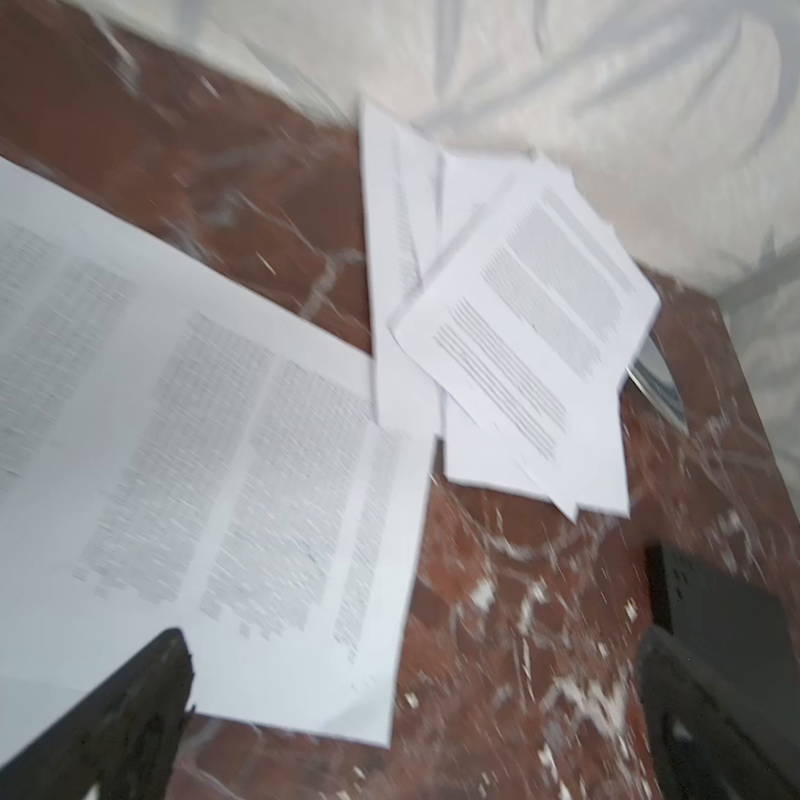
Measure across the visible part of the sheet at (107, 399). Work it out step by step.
Physical size ≈ 21.8 cm
Opposite edges: (56, 685), (138, 230)
Size in the image = √((138 - 56)² + (685 - 230)²) = 462 px
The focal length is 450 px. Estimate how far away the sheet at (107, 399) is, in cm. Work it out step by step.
Depth = focal length · physical size / size in the image = 450 · 21.8 / 462 = 21.2 cm
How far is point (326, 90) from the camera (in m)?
0.401
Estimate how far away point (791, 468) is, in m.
0.651
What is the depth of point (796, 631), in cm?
51.2
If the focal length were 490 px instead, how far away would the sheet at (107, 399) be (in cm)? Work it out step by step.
Depth = focal length · physical size / size in the image = 490 · 21.8 / 462 = 23.1 cm
